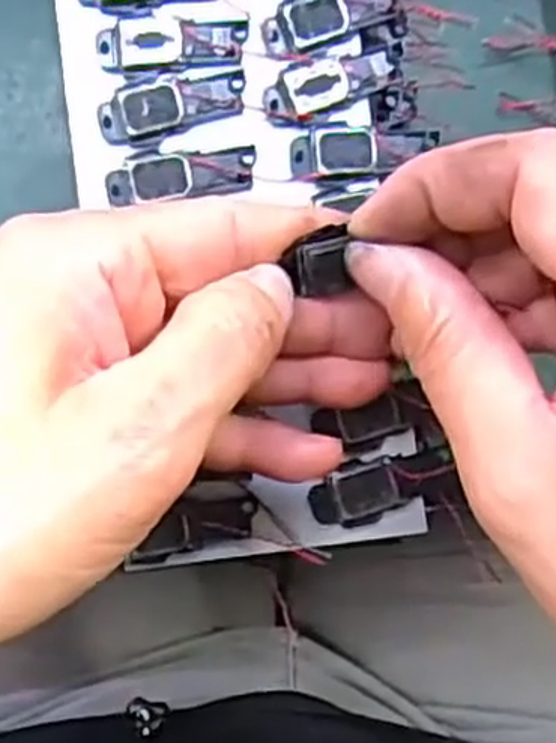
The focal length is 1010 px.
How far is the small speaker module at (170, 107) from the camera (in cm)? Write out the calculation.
Opposite edges: (98, 119), (243, 91)
True size ≈ 3.9 cm
Size in the image = √((243 - 98)² + (119 - 91)²) = 148 px
Depth = focal length × true size / size in the image = 1010 × 3.9 / 148 = 26.6 cm
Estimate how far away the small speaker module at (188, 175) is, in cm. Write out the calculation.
Opposite edges: (103, 183), (253, 165)
True size ≈ 4.0 cm
Size in the image = √((253 - 103)² + (183 - 165)²) = 151 px
Depth = focal length × true size / size in the image = 1010 × 4.0 / 151 = 26.8 cm
